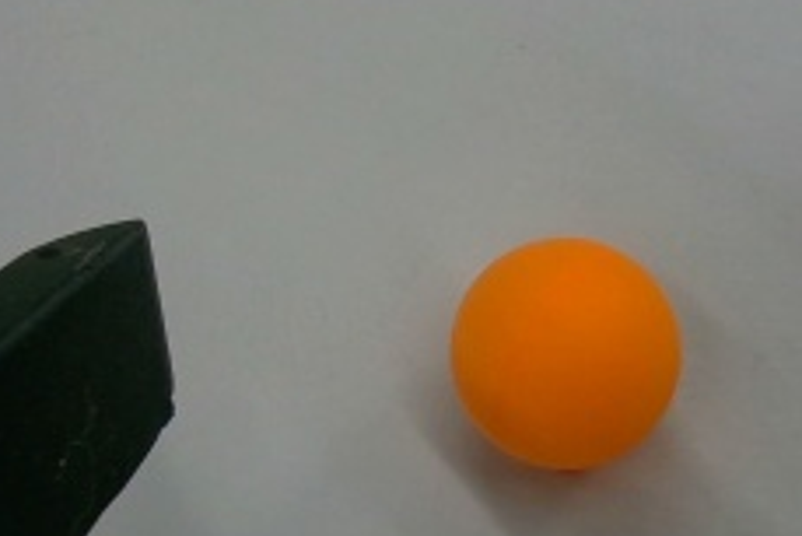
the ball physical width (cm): 3.8
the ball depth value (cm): 12.2
